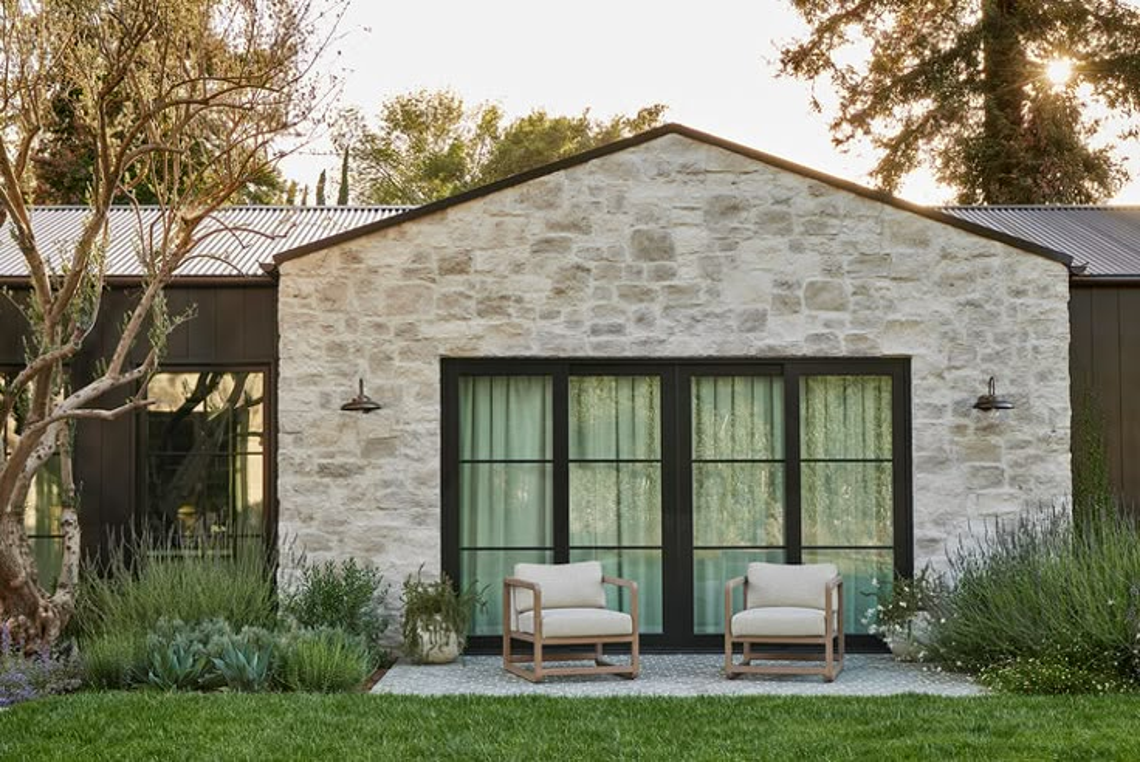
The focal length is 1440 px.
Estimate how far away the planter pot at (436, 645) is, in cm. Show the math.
Edge pixels: (418, 647), (460, 647)
True size ≈ 27.7 cm
Apparent size = 460 - 418 = 42 px
Distance = focal length × true size / apparent size = 1440 × 27.7 / 42 = 949.7 cm
